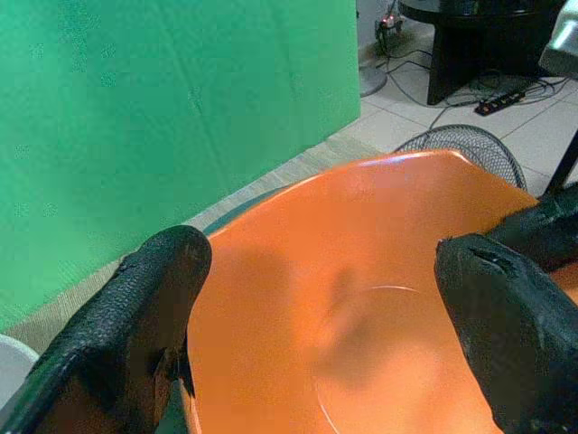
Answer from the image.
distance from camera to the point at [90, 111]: 21.6 cm.
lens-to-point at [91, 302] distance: 6.5 cm.
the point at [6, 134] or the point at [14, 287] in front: The point at [6, 134].
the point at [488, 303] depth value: 7.7 cm.
